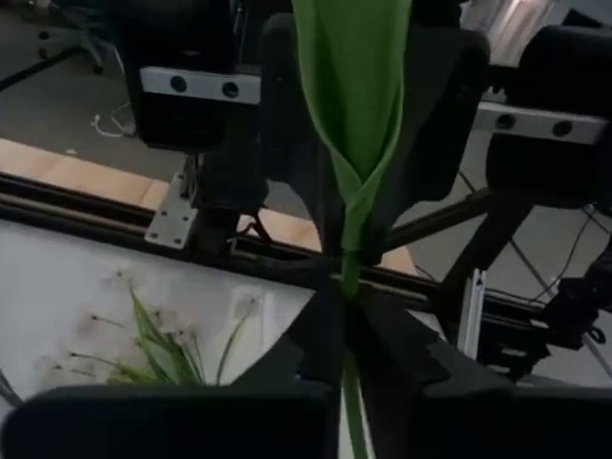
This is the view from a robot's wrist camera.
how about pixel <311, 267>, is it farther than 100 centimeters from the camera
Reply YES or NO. NO.
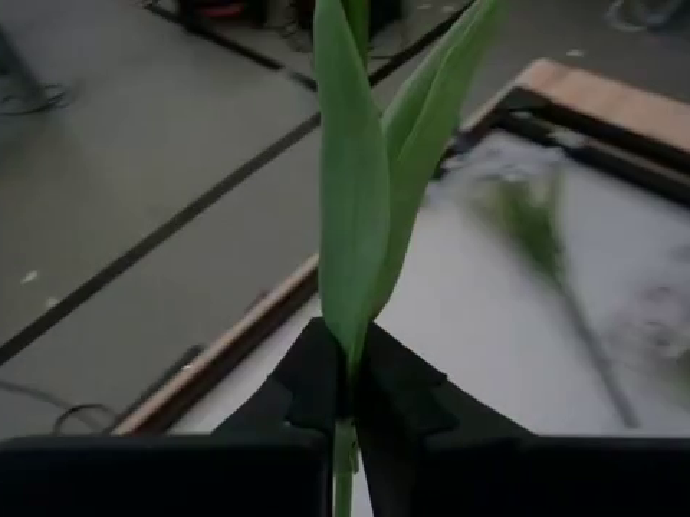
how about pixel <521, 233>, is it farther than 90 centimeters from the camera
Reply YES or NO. NO.
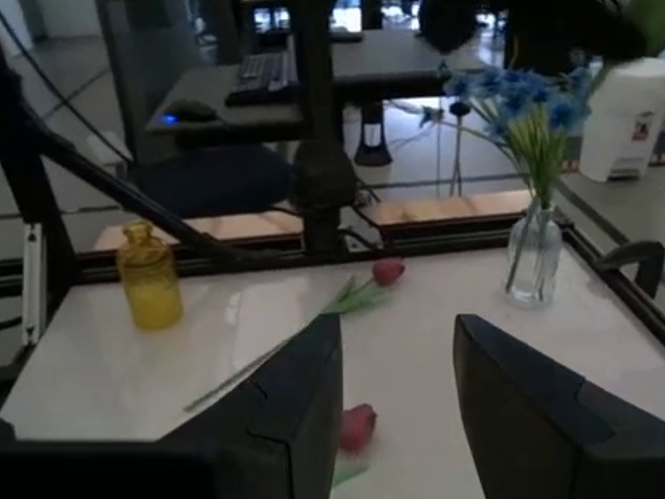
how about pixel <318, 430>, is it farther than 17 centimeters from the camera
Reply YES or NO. NO.
